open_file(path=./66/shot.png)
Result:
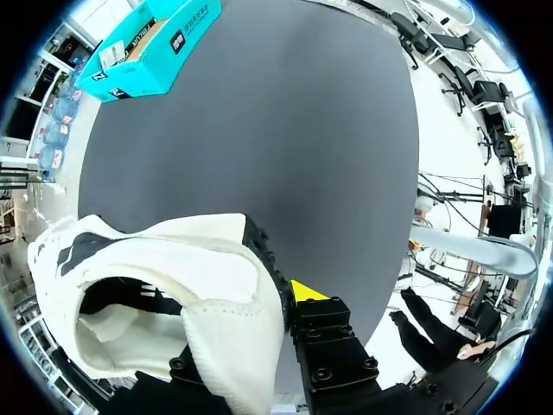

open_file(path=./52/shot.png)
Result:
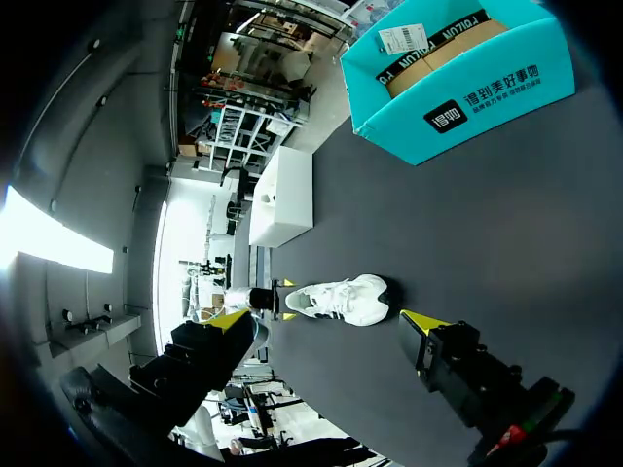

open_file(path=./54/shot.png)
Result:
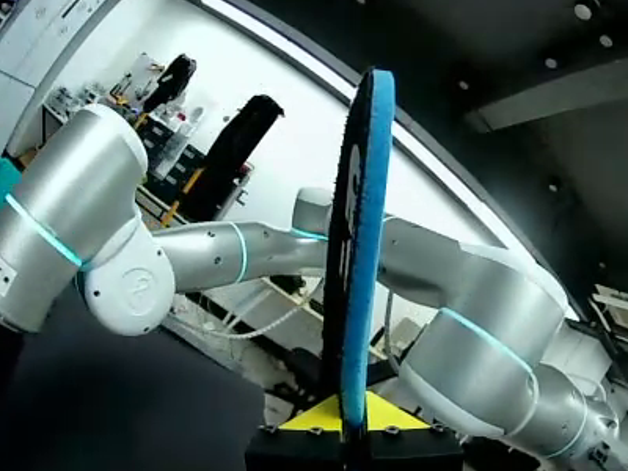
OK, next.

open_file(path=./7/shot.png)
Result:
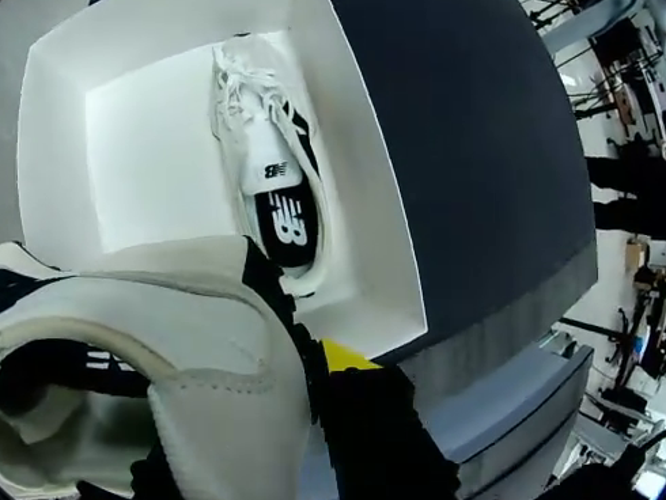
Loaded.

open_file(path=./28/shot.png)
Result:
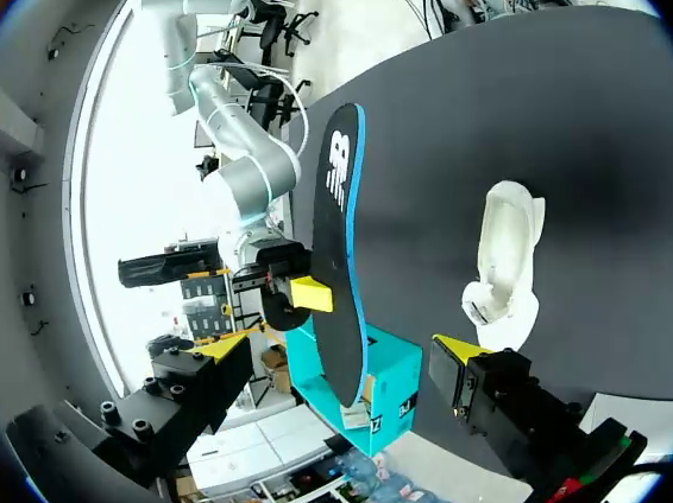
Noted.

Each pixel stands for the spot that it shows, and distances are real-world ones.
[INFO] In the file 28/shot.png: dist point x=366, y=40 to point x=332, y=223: 82.7 inches
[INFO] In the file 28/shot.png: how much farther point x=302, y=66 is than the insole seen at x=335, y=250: 79.5 inches
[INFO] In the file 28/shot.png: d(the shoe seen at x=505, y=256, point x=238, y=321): 132.8 inches
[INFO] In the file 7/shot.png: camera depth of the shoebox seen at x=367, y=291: 13.4 inches
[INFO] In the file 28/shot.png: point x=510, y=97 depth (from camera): 11.3 inches
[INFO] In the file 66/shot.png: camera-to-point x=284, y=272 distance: 14.8 inches
